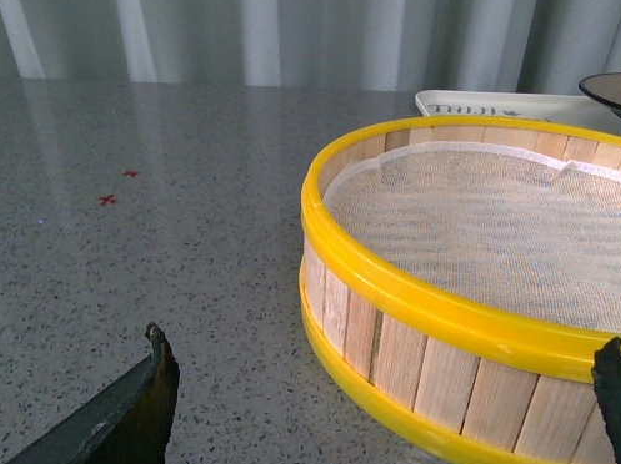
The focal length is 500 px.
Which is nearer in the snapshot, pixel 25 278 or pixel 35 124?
pixel 25 278

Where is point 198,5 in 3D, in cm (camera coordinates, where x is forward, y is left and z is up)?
(64.5, 14.0, 28.3)

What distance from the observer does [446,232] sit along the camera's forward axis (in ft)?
0.883

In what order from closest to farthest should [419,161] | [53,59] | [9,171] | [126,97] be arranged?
1. [419,161]
2. [9,171]
3. [126,97]
4. [53,59]

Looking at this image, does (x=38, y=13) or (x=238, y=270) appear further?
(x=38, y=13)

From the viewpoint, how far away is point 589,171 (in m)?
0.309

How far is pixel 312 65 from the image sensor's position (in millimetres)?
678

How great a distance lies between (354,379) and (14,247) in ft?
0.748

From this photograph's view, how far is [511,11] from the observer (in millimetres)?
609

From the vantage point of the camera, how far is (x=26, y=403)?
0.199m

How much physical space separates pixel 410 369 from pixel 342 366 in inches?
1.46

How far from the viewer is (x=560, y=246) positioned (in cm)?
25.8

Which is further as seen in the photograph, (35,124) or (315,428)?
(35,124)

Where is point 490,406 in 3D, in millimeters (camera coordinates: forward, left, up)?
(157, -59, -57)

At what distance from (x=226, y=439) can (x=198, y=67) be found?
23.08 inches

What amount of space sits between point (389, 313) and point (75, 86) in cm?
61.1

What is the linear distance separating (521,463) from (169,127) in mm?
445

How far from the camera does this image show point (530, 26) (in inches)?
25.46

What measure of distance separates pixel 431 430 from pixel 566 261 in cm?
12.6

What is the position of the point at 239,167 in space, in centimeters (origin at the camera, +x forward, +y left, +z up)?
(41.8, 5.8, 5.2)

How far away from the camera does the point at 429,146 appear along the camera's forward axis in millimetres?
322

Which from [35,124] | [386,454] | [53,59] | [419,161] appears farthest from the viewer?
[53,59]

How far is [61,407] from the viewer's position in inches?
7.77
